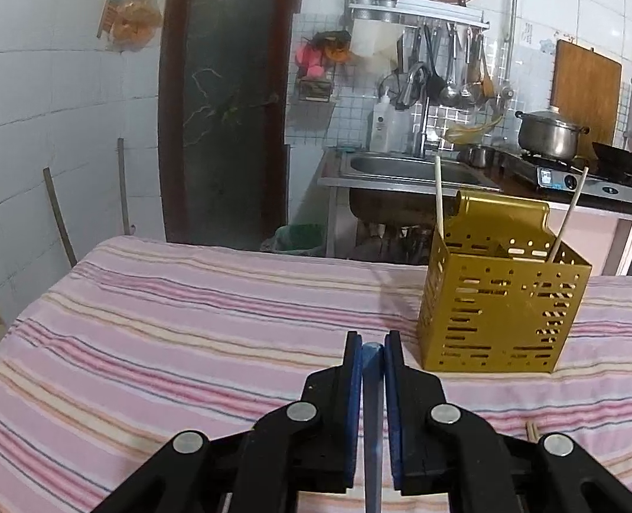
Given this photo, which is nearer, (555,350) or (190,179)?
(555,350)

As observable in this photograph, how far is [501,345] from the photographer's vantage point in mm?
314

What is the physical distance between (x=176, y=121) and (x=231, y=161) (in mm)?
343

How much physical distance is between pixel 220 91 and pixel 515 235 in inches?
59.39

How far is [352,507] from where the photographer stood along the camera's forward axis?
0.681 feet

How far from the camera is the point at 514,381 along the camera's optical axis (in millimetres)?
310

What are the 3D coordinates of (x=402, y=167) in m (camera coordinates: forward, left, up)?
(1.248, -0.303, 0.319)

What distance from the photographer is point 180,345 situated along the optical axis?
13.97 inches

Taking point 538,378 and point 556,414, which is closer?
point 556,414

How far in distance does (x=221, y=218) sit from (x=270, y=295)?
1.403m

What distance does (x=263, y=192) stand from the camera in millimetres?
1673

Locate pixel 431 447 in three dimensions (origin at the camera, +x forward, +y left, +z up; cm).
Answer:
(6.5, -2.2, -3.9)

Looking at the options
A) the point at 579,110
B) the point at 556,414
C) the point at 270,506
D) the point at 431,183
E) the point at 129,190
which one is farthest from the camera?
the point at 129,190

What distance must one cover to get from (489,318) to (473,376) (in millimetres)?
66

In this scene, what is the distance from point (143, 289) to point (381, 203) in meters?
0.844

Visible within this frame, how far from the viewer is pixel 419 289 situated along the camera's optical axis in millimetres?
464

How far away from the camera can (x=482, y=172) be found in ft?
4.165

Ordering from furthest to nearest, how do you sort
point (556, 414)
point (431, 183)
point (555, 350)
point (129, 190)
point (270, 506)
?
1. point (129, 190)
2. point (431, 183)
3. point (555, 350)
4. point (556, 414)
5. point (270, 506)

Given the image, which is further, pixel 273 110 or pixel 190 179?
pixel 190 179

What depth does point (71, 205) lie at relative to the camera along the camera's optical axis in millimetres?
1278

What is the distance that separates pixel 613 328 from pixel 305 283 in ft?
1.414

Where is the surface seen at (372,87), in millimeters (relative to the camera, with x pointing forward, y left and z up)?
(1407, -219, 714)

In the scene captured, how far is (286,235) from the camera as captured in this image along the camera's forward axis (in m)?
1.568
